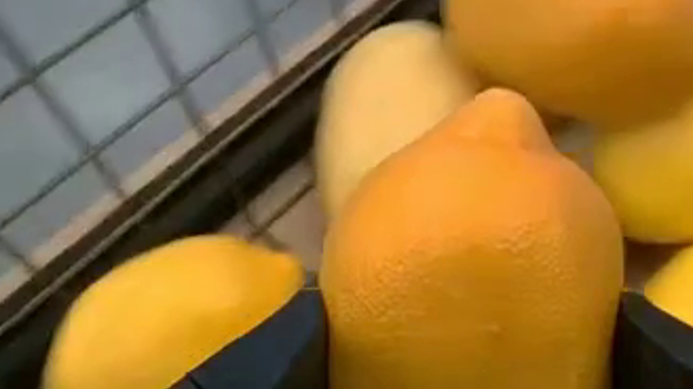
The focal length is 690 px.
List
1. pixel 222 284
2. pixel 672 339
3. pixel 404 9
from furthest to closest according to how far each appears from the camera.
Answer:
pixel 404 9
pixel 222 284
pixel 672 339

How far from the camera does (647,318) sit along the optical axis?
89mm

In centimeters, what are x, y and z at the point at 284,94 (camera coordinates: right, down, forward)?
(-2.1, -3.5, 24.2)

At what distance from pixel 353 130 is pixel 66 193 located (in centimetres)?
10.7

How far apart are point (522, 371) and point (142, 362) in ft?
0.37

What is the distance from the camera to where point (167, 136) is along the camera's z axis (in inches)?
9.48

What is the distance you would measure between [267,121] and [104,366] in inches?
3.91

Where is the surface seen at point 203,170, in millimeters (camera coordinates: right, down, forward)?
(-47, -8, 233)

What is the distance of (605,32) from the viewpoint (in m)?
0.18

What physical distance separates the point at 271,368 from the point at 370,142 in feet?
0.42

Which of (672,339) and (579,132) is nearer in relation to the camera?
(672,339)

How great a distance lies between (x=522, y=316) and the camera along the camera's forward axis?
87 mm

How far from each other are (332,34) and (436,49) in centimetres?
6.2

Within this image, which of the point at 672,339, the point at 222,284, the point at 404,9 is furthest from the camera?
the point at 404,9

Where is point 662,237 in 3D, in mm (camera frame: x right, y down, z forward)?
(97, 13, 201)

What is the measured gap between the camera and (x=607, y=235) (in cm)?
9.5

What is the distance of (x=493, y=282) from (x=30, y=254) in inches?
7.00

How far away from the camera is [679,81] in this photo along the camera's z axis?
18.7 cm

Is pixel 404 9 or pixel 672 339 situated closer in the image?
pixel 672 339

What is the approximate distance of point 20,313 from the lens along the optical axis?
0.21 m

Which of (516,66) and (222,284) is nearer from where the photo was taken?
(222,284)

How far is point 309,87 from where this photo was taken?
0.808 feet

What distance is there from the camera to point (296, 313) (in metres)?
0.09
